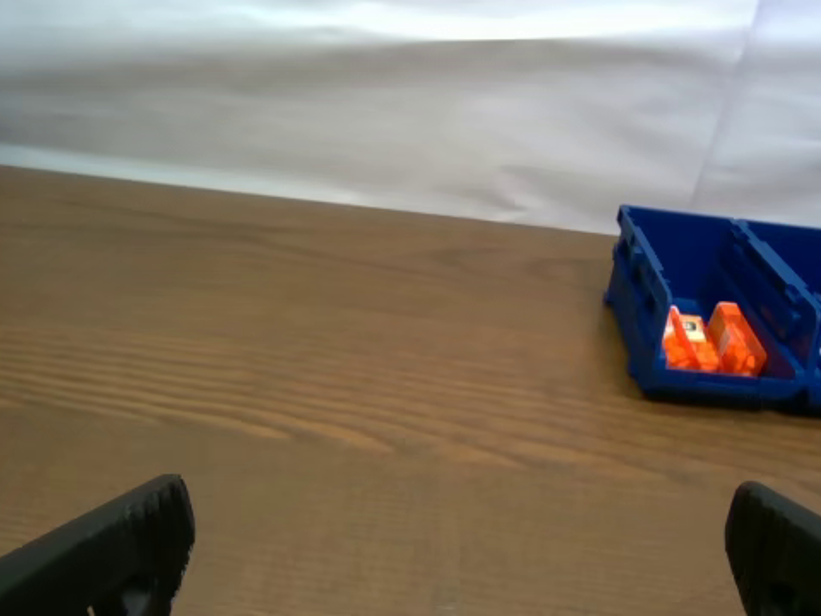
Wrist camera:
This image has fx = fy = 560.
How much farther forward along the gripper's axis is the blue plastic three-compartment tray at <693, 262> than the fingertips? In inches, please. approx. 15.1 inches
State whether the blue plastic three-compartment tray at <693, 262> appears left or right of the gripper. right
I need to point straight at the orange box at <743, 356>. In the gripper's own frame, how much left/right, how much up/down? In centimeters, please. 18.1 centimeters to the right, 11.9 centimeters down
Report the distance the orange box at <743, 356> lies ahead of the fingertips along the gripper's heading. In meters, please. approx. 0.258 meters
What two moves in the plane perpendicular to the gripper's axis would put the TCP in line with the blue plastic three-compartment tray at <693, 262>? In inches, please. 7.3 inches to the right, 4.0 inches down
